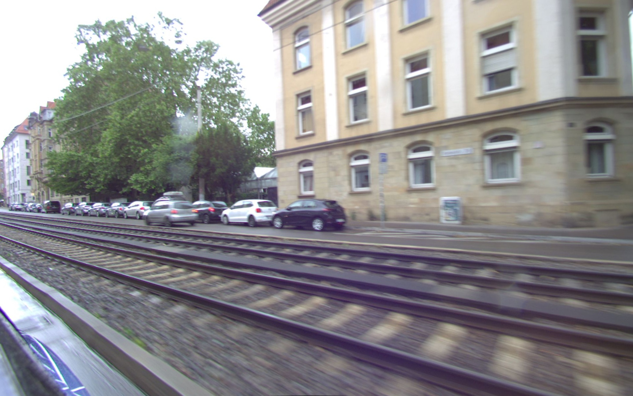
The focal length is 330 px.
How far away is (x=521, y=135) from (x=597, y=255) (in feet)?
21.6

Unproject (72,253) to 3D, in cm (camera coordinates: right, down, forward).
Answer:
(-835, 192, 1149)

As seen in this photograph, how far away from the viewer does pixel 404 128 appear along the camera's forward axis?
55.0 ft

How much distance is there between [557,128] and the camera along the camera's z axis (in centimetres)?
1254

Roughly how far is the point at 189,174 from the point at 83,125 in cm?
2667

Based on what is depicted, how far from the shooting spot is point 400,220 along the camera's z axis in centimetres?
1671

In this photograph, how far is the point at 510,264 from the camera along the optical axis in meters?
7.18

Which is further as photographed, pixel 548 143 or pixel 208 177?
pixel 208 177

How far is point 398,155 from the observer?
1684cm

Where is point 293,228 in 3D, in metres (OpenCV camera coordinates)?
(-0.85, 1.44, 15.57)

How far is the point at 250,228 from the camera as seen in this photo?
57.6ft

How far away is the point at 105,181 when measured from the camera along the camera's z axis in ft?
134

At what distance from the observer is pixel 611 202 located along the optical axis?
12.5 metres

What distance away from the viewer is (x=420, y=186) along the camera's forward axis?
54.2ft

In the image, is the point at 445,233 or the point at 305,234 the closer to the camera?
the point at 445,233

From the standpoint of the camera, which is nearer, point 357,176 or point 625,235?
point 625,235

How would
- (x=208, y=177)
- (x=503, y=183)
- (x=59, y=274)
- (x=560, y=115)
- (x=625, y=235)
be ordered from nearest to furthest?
(x=59, y=274) < (x=625, y=235) < (x=560, y=115) < (x=503, y=183) < (x=208, y=177)

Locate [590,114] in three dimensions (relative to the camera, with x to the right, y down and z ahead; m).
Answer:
(10.55, -3.05, 12.45)

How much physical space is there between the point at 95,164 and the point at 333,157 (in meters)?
34.0

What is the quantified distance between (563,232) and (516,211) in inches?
69.8

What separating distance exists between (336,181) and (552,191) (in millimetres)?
10407

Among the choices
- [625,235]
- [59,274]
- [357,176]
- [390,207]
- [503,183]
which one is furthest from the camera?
[357,176]

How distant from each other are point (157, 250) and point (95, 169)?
36.9 m
